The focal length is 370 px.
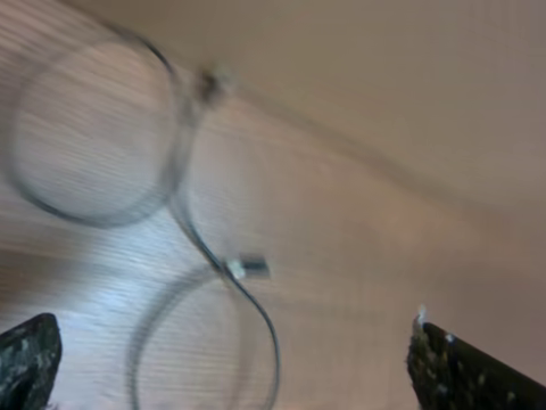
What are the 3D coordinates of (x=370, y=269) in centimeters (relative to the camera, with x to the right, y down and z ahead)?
(10.5, 7.0, 41.4)

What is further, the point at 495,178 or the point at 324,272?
the point at 495,178

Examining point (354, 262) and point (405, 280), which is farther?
point (405, 280)

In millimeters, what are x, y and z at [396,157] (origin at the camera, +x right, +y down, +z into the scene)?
(127, -49, 397)

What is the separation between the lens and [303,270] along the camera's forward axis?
1.168 feet

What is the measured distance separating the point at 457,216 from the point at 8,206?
52.0cm

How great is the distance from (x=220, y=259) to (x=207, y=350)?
0.239ft

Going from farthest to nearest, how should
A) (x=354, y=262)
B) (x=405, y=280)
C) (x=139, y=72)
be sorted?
(x=405, y=280) → (x=354, y=262) → (x=139, y=72)

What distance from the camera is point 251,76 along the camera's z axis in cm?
30.1

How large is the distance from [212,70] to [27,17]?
0.131 m

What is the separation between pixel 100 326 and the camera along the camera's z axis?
24.3 centimetres

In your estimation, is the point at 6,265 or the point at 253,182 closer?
the point at 6,265

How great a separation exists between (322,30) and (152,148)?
0.487 feet

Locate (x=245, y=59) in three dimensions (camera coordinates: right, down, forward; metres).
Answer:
(-0.022, -0.112, 0.284)

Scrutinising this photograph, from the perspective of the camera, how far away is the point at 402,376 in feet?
1.426

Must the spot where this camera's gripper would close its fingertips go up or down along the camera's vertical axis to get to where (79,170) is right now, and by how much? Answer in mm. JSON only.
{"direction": "up", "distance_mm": 58}

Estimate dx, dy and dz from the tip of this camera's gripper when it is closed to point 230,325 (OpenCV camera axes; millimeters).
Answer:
(-26, 66, 210)

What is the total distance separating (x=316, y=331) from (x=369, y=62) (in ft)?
0.801

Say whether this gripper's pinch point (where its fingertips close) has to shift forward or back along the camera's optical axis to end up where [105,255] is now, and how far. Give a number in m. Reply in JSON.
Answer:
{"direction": "forward", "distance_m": 0.154}

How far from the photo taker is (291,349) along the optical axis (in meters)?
0.342

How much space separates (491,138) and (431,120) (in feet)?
0.216

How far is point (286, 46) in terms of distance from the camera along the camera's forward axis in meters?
0.273

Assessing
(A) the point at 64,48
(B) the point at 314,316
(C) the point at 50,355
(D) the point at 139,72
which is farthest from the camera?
(B) the point at 314,316

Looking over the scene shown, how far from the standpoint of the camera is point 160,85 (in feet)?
0.924

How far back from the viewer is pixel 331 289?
37.7cm

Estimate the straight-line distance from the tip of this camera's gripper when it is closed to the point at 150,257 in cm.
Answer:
19.2

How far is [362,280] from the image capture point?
40.5cm
